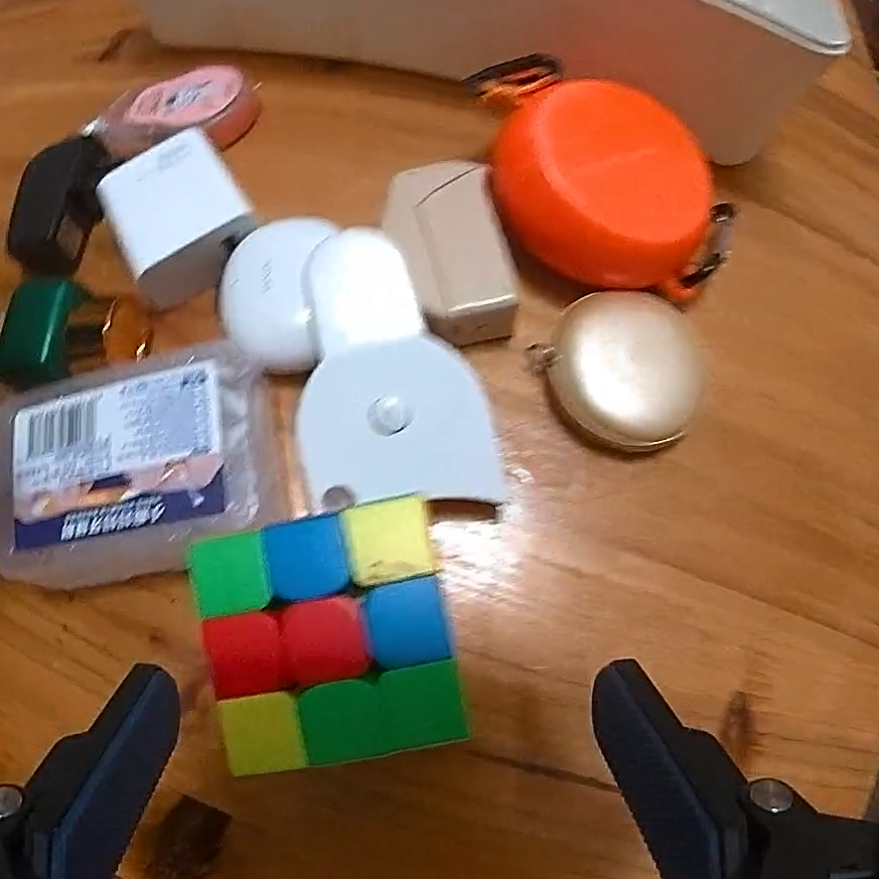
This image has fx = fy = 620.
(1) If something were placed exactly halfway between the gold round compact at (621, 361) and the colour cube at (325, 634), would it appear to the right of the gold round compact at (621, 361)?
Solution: no
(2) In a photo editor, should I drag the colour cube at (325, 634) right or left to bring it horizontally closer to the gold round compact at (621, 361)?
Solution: right
